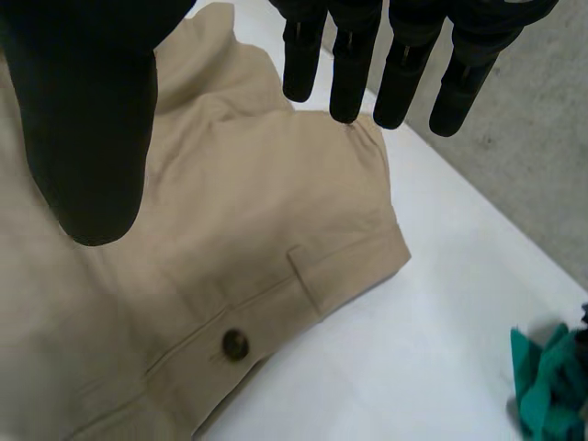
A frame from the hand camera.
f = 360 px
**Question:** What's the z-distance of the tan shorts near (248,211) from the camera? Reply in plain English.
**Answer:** I'd estimate 32.1 centimeters.

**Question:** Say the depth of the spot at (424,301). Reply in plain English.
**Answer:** The camera is 37.1 centimeters from the spot at (424,301).

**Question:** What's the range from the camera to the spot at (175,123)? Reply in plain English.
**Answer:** Roughly 36.1 centimeters.

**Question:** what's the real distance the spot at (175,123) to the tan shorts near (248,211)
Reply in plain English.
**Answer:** Around 12.5 centimeters.

